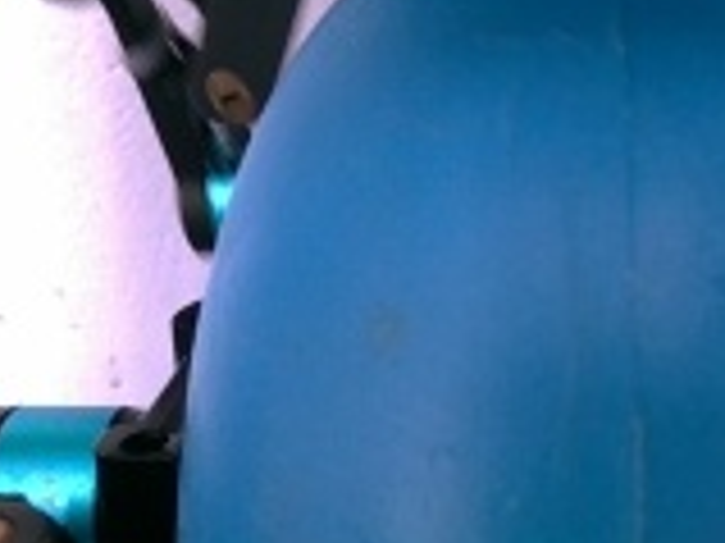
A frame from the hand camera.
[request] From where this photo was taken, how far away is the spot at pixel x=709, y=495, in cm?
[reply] 5.8 cm
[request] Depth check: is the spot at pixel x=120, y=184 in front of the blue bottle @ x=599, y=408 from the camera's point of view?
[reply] No
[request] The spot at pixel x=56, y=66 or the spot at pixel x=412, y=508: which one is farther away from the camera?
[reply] The spot at pixel x=56, y=66
